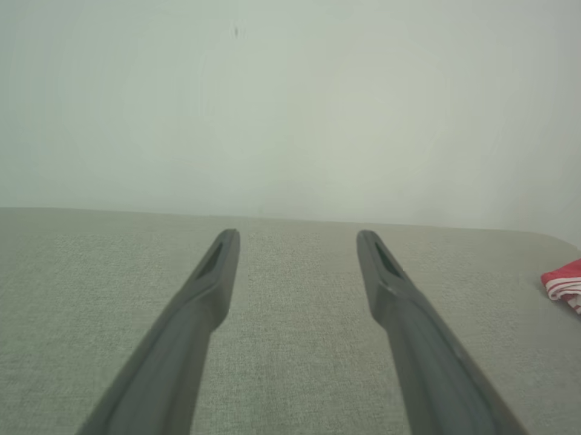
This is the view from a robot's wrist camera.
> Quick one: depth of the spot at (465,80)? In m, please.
Roughly 0.579 m
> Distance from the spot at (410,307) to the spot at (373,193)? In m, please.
Roughly 0.601 m
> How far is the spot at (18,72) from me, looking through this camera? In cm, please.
Roughly 43.4 cm
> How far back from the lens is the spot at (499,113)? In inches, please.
Roughly 24.6 in
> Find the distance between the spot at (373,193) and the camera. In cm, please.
Roughly 65.0 cm
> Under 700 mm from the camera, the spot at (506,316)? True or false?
True
